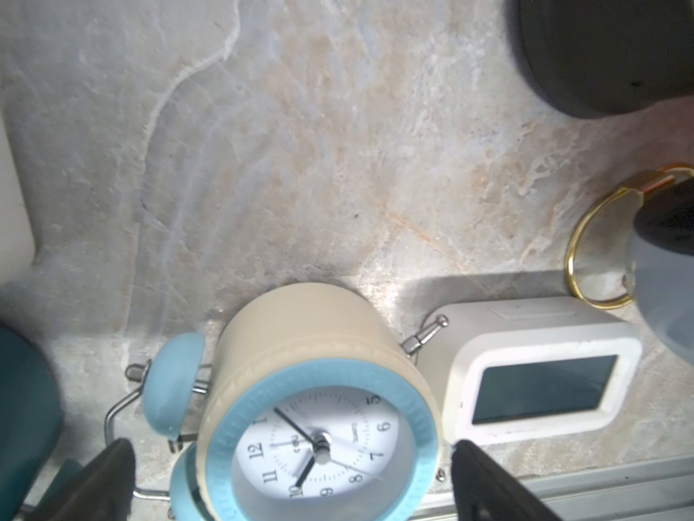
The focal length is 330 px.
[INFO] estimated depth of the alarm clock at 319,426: 109 millimeters
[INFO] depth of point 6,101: 93 millimeters
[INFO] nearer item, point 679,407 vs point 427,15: Point 427,15
